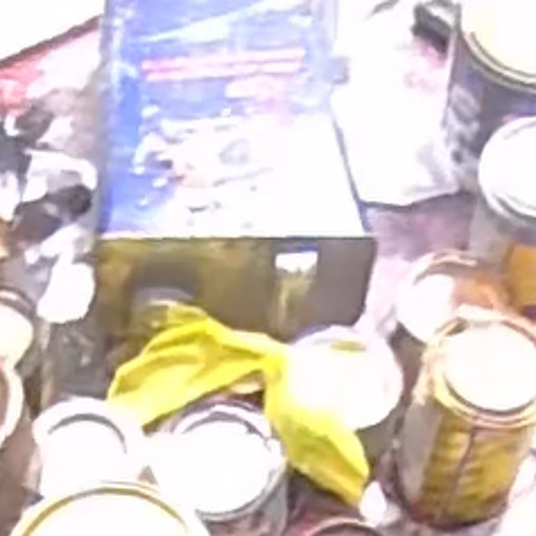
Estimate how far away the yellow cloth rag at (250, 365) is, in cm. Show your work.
Endpoints: (114, 372), (370, 468)
Actual span ≈ 16.2 cm
Span in pixels = √((370 - 114)² + (468 - 372)²) = 273 px
Focal length ≈ 1270 px
Distance from the camera = focal length × actual span / span in pixels = 1270 × 16.2 / 273 = 75.4 cm
